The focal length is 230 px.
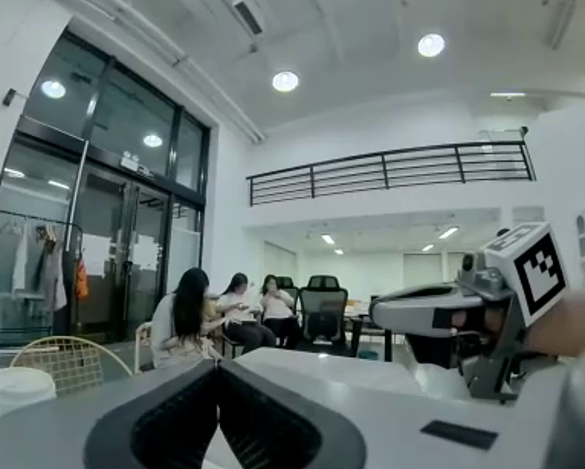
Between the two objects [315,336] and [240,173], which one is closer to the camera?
[315,336]

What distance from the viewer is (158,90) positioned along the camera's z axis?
3322 mm

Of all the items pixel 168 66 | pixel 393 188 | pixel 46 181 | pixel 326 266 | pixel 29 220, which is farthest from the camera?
pixel 326 266

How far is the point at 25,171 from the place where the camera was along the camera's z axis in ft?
4.37

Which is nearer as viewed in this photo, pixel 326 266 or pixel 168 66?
pixel 168 66

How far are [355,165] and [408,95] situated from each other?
2095 millimetres

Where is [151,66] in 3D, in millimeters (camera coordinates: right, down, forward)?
(-2051, -2841, 2819)

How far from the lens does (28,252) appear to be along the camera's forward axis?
1.30 meters

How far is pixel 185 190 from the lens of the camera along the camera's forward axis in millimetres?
3770

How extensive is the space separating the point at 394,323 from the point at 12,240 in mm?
2888

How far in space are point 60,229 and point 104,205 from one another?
0.72 m

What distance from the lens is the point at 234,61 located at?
13.070ft

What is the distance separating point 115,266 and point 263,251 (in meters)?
3.91

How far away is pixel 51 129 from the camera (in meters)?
1.55

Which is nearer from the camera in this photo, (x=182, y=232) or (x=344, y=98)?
(x=182, y=232)

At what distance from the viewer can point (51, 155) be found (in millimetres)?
1620

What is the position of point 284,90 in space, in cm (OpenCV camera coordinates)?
(-1.2, -289.8, 437.8)

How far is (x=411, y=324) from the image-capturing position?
0.22 meters

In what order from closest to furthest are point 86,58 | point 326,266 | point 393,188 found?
point 86,58 → point 393,188 → point 326,266

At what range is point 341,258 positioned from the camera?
762.9 centimetres

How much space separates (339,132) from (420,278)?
4923 mm

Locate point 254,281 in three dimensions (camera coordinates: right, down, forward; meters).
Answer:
(-0.888, 1.146, 5.447)

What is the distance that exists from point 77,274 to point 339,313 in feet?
9.06
